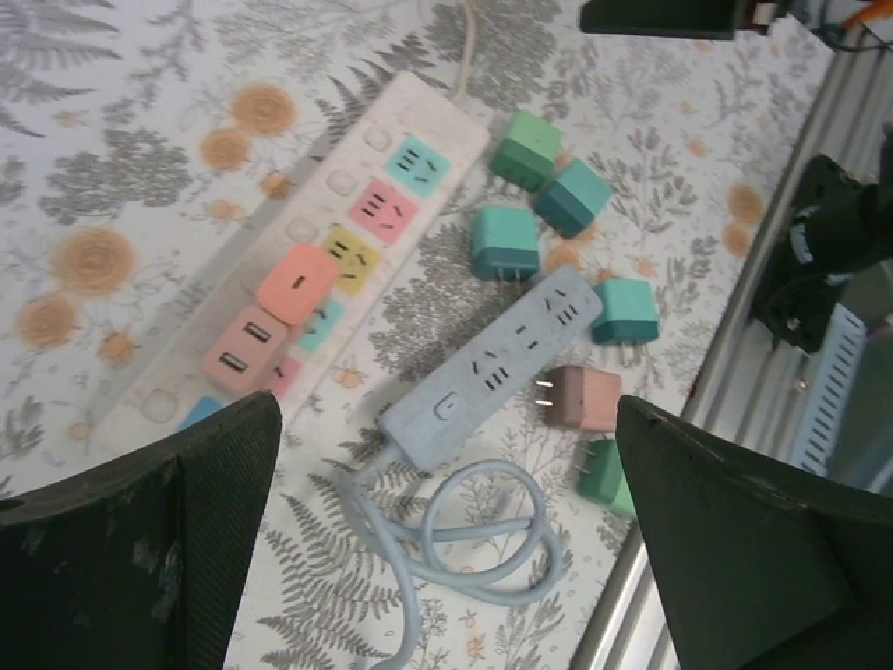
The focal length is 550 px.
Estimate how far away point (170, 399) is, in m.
0.285
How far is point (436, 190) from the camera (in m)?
0.360
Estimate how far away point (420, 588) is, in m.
0.329
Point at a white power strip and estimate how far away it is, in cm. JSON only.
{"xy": [436, 115], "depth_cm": 37.3}
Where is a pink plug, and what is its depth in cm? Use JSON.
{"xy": [296, 284], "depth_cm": 27.6}
